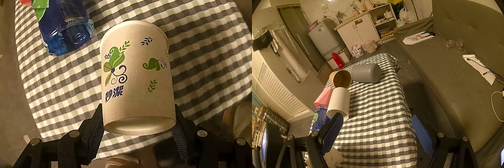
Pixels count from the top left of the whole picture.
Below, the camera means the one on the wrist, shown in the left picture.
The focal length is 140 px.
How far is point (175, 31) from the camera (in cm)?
17.6
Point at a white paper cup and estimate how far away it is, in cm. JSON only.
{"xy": [137, 75], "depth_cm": 8.9}
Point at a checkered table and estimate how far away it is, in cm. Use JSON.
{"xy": [188, 11], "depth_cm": 17.4}
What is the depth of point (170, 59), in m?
0.176
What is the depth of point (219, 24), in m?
0.169
